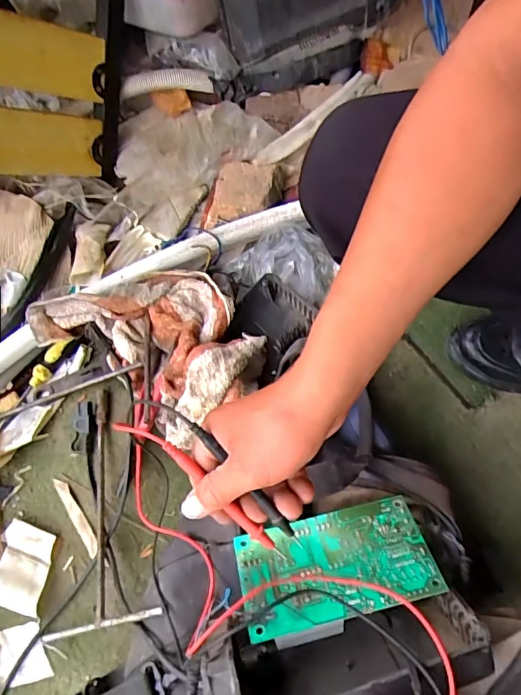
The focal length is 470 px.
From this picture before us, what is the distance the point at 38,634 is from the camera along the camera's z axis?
53.2 cm

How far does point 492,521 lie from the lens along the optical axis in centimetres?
54.0

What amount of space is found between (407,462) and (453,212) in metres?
0.289

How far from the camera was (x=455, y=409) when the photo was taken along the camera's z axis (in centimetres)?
60.1

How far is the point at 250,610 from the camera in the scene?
388 millimetres

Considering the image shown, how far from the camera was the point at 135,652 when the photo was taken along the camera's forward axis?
474 mm

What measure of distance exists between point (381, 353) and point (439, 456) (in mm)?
311

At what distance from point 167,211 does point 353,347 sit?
554 mm

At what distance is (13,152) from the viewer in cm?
67.9

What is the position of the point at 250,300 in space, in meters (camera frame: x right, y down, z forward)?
(-0.013, -0.062, 0.623)

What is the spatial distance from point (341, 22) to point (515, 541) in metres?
0.818

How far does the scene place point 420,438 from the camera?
57.5 cm

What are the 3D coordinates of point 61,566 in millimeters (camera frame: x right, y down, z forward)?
(-237, 261, 563)

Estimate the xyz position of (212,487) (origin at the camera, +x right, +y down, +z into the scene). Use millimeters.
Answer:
(-34, 98, 332)

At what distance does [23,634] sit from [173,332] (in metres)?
0.386

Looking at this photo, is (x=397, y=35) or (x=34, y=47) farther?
(x=397, y=35)

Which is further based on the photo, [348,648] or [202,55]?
[202,55]

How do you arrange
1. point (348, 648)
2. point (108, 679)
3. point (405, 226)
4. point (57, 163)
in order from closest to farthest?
point (405, 226)
point (348, 648)
point (108, 679)
point (57, 163)

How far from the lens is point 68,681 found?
0.515 meters

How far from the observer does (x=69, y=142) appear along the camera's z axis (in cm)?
73.7

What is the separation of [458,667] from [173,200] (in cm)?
70.1

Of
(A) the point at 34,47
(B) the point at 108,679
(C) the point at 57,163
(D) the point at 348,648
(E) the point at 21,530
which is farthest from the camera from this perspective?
(C) the point at 57,163

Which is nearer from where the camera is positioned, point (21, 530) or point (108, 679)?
point (108, 679)
